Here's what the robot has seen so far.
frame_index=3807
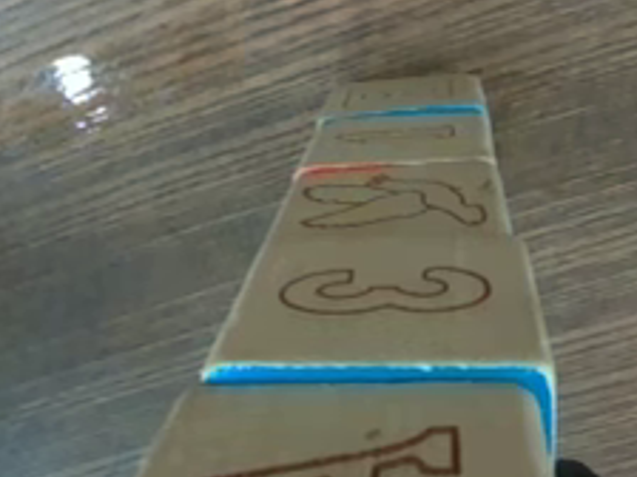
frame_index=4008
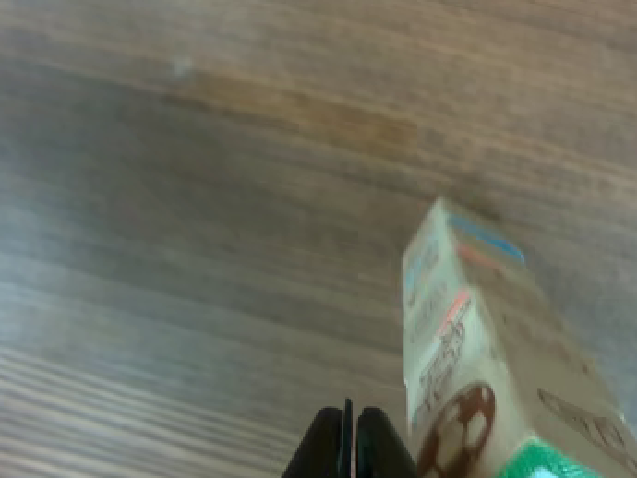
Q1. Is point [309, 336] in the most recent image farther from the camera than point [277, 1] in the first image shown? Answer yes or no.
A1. Yes.

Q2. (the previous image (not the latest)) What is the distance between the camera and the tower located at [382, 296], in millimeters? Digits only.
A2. 88

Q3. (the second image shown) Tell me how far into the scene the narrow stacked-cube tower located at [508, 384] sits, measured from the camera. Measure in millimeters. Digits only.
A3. 94

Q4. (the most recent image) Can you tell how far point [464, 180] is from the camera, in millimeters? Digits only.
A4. 217

